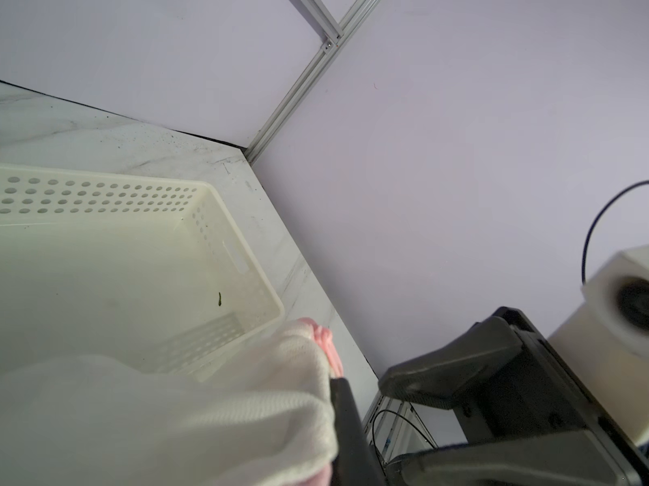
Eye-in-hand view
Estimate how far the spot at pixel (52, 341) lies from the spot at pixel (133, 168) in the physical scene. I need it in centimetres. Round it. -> roughly 30 cm
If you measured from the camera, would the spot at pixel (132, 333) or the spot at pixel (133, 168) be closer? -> the spot at pixel (132, 333)
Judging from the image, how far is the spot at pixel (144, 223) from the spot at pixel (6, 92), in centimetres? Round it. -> roughly 25 cm
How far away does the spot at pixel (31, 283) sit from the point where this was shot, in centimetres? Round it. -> roughly 30 cm
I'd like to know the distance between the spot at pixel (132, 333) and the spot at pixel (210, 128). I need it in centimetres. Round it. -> roughly 51 cm
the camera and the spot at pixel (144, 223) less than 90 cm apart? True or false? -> true
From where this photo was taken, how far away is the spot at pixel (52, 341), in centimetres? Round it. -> roughly 29 cm
